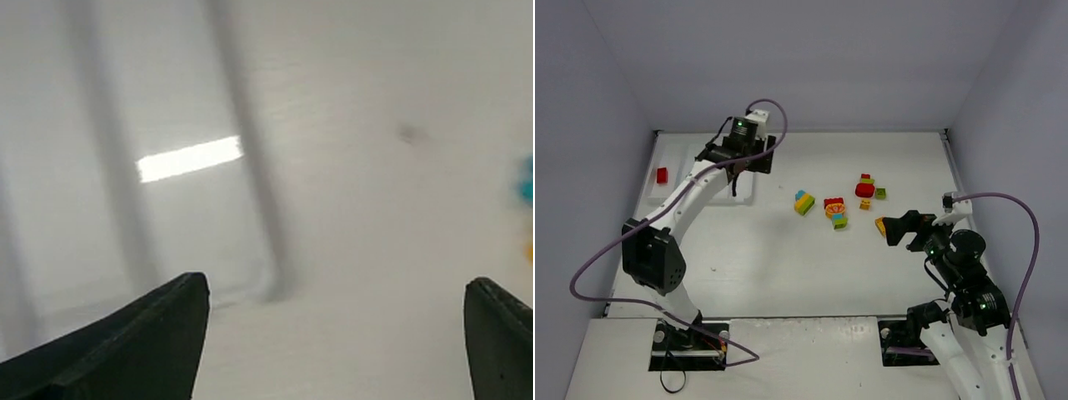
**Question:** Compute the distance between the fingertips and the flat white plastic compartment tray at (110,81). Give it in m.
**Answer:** roughly 0.26 m

